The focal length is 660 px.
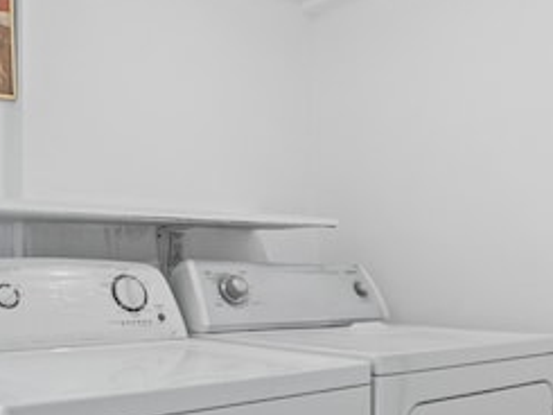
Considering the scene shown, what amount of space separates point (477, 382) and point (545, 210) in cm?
69

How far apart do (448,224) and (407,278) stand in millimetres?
221

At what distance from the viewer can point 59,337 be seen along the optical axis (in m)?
1.44

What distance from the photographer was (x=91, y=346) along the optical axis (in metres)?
1.48

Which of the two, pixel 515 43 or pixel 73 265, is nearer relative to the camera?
pixel 73 265

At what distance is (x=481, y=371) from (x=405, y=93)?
3.62ft

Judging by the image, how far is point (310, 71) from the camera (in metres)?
2.65

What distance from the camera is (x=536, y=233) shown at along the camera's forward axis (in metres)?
2.01

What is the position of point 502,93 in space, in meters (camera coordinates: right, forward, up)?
(0.63, 2.12, 0.32)

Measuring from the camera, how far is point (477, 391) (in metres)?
1.49

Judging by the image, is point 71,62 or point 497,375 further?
point 71,62

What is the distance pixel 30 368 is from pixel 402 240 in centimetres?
146

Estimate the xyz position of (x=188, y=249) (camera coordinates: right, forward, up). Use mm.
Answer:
(-297, 2161, -140)

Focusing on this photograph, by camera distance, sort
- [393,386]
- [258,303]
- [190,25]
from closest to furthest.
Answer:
1. [393,386]
2. [258,303]
3. [190,25]

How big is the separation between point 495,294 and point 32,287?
1337mm

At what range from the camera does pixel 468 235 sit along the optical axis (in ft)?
7.04

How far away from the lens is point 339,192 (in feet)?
8.20

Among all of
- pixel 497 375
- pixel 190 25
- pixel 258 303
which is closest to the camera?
pixel 497 375

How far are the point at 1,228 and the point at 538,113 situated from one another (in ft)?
5.02

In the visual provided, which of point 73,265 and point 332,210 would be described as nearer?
point 73,265

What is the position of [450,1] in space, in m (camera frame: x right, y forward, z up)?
(0.51, 2.26, 0.63)

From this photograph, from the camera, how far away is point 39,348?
1.40m

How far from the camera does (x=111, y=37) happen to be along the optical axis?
201 centimetres
